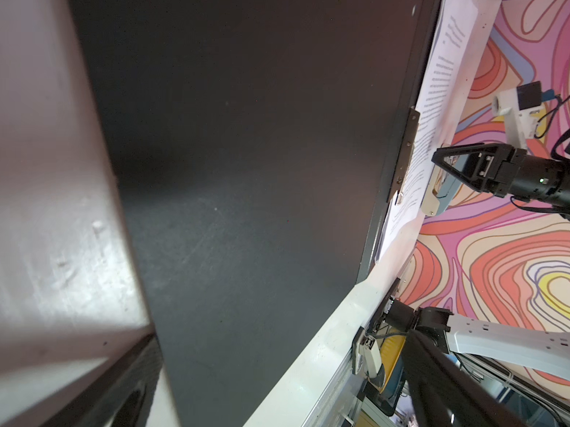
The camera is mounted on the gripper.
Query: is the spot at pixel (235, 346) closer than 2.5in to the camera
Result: no
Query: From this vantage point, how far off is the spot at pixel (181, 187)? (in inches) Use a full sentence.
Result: The spot at pixel (181, 187) appears at a camera distance of 3.1in.
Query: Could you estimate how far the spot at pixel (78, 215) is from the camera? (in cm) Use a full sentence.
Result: The camera sees the spot at pixel (78, 215) at a depth of 6.1cm.
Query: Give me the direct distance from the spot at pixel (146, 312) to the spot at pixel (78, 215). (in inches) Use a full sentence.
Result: In the real scene, the spot at pixel (146, 312) and the spot at pixel (78, 215) are separated by 1.7in, point to point.
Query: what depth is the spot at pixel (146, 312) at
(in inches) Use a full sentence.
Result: The depth of the spot at pixel (146, 312) is 3.4in.
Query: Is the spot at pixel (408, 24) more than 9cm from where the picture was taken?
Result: yes
